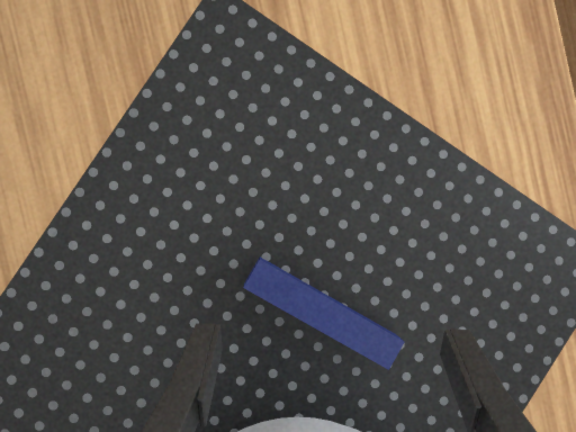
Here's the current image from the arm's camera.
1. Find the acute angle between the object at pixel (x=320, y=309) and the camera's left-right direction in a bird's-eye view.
~30 deg.
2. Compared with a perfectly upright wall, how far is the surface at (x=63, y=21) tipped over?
~90 deg.
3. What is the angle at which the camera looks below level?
~86 deg.
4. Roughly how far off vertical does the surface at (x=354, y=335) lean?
~90 deg.
